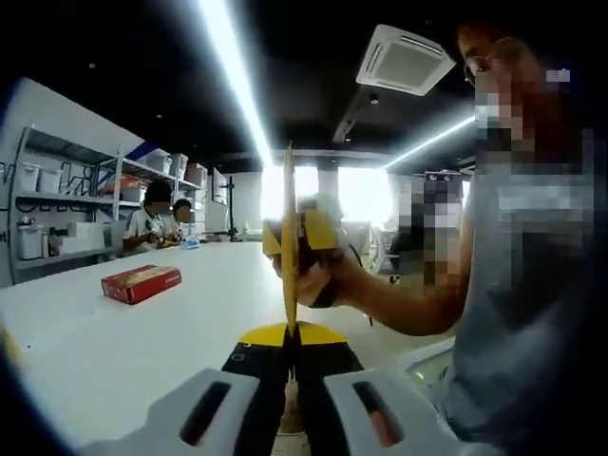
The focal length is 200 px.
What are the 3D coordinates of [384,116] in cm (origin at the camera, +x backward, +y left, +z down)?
(-271.5, -144.6, -188.9)

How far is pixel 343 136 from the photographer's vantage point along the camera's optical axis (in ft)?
12.14

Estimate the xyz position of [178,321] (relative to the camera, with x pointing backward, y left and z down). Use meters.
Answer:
(-0.314, 0.236, 0.181)

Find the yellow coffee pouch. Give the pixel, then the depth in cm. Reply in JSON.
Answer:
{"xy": [289, 247], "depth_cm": 11.8}

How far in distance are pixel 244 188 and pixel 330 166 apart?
7.648ft

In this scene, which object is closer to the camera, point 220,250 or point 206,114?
point 220,250

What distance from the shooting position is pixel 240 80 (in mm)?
1699

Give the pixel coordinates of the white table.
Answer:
[114, 342]

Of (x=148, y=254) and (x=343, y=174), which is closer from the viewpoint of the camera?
(x=148, y=254)

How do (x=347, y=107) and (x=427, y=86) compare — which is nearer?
(x=427, y=86)

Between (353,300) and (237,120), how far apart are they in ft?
11.29

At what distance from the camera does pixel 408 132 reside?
3112 mm

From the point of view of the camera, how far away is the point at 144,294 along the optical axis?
0.39m

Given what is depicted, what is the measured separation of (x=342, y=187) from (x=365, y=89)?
10.080ft

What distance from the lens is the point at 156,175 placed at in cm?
259.5

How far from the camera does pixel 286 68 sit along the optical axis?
178.2 cm

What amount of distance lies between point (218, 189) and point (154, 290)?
1713 mm

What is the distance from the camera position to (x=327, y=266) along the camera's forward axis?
0.22m

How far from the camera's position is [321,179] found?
16.794ft
